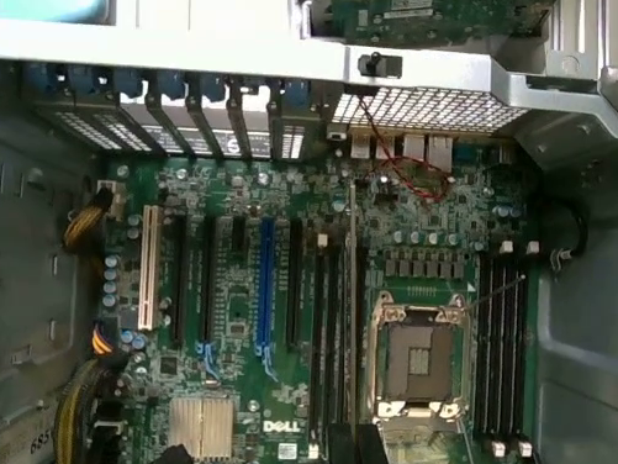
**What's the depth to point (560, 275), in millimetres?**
approximately 348 mm

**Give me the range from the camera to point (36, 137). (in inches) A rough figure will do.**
approximately 10 in

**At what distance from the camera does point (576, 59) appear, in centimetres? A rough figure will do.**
approximately 24 cm

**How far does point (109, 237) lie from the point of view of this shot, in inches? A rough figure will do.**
approximately 14 in

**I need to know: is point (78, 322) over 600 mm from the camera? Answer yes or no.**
no

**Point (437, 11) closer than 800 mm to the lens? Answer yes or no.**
yes

